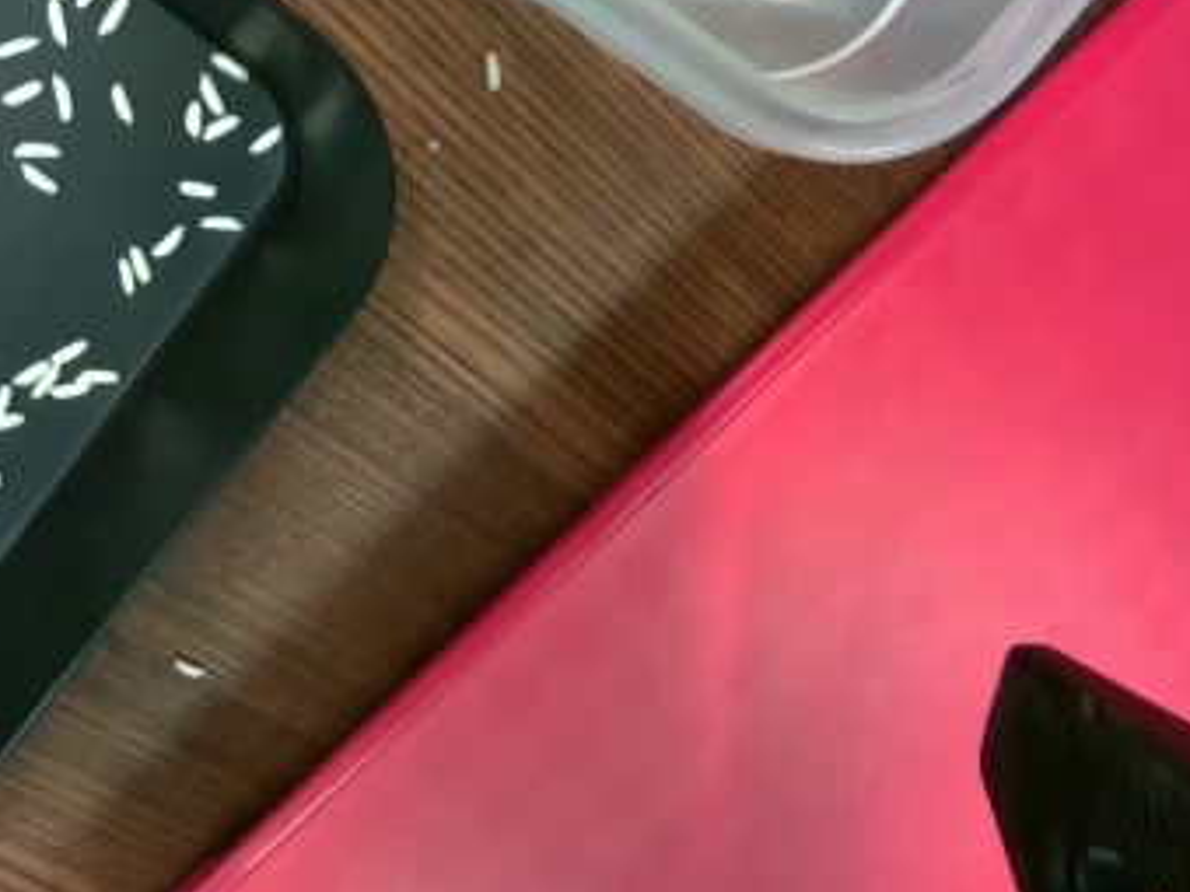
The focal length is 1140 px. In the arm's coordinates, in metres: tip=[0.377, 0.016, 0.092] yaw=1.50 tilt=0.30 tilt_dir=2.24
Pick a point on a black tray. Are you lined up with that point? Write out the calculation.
Black tray: pixel (271, 197)
Spot straight below the gripper: (308, 355)
Gap right in the picture ≈ -0.006 m
Gap up in the picture ≈ 0.027 m
Picture right, in the arm's axes = (cos(yaw), sin(yaw)) = (cos(1.50), sin(1.50)) = (0.071, 0.997)
Picture up, in the arm's axes = (-sin(yaw), cos(yaw)) = (-0.997, 0.071)
Move = gap right × picture right + gap up × picture up = -0.006 × (0.071, 0.997) + 0.027 × (-0.997, 0.071) = (-0.027, -0.004) m
Target = tip + move = (0.377, 0.016) + (-0.027, -0.004) = (0.350, 0.012) m
Length of the move = √((-0.027)² + (-0.004)²) = 0.027 m
Lined up (within 0.02 m)? 0.027 ≥ 0.02, so no
